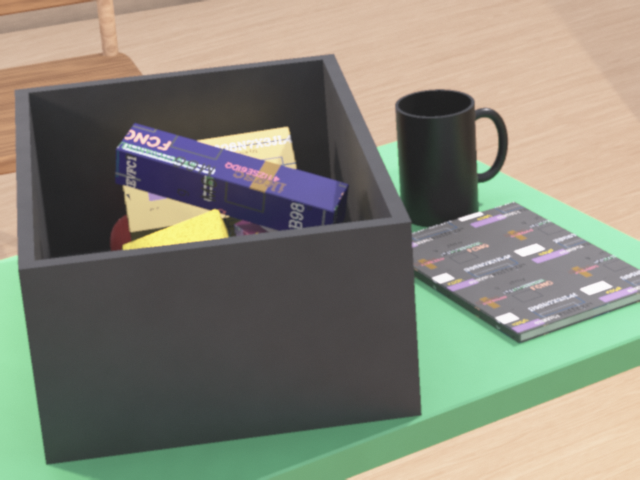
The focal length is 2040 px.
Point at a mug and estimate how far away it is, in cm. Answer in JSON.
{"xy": [442, 154], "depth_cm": 192.2}
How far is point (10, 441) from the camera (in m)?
1.635
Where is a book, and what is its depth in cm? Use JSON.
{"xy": [522, 271], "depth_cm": 183.3}
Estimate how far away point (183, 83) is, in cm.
189.6
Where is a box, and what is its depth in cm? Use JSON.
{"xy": [227, 181], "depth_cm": 169.3}
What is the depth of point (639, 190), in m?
4.012
